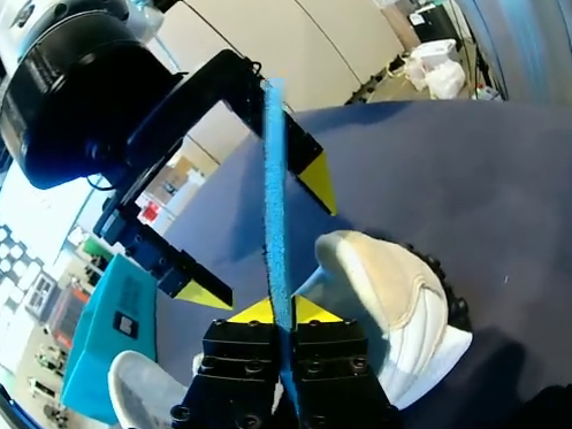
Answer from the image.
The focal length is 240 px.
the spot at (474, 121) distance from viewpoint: 21.4 centimeters
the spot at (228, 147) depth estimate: 208.6 centimeters
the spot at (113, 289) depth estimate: 41.9 centimeters
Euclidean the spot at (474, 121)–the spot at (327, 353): 30.5 centimeters
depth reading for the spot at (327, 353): 6.5 centimeters
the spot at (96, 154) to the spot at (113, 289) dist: 48.2 centimeters
